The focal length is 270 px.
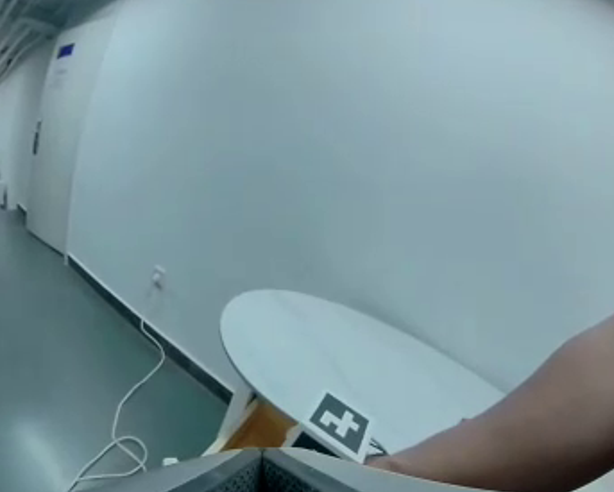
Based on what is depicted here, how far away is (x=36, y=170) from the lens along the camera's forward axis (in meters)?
1.877

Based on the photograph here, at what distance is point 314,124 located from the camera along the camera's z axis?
97.9 centimetres

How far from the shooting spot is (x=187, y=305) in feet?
3.951

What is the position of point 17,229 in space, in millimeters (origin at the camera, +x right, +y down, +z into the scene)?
(-2894, -382, 1883)

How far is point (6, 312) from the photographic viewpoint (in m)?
0.956

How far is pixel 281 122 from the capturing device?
1.024 meters

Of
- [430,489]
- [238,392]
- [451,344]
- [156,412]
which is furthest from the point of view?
[156,412]

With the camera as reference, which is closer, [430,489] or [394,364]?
[430,489]

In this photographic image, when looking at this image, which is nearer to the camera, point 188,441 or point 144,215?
point 188,441

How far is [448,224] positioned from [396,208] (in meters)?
0.163

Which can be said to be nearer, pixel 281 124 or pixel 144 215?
pixel 281 124

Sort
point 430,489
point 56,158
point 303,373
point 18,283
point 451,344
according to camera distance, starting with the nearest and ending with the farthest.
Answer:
point 430,489
point 303,373
point 451,344
point 18,283
point 56,158

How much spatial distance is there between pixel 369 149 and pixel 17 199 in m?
3.635

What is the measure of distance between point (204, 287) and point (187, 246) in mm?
219

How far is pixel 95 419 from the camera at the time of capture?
70.9cm

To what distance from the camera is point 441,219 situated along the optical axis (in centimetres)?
82.5

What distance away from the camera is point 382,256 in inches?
34.97

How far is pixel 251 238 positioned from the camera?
1.067 m

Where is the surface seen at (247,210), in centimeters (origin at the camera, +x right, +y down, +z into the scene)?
(-23.0, -14.7, 107.7)

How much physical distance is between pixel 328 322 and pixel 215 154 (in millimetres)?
880

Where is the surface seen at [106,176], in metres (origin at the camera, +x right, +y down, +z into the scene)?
(-1.228, -0.514, 1.463)

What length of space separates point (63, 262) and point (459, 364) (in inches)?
105.77

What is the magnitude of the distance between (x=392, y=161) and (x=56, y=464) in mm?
1527
